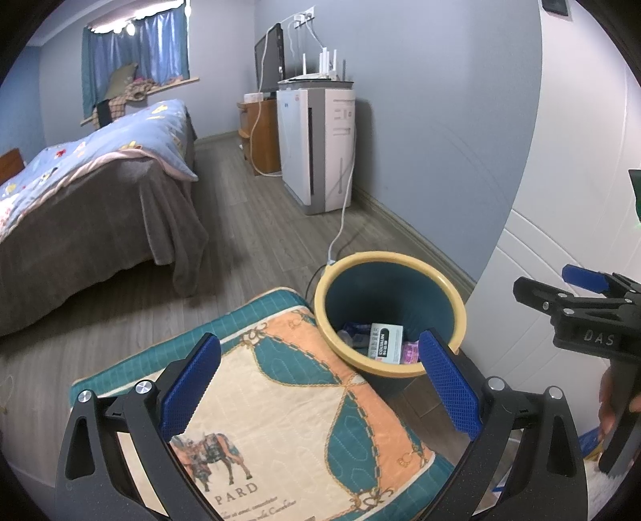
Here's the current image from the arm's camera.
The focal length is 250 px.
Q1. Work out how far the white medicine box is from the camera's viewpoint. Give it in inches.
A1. About 19.4 in.

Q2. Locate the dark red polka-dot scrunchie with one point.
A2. The camera can't see the dark red polka-dot scrunchie from here.

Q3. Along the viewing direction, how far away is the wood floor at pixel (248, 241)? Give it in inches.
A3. About 38.3 in.

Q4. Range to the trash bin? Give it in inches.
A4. About 14.9 in.

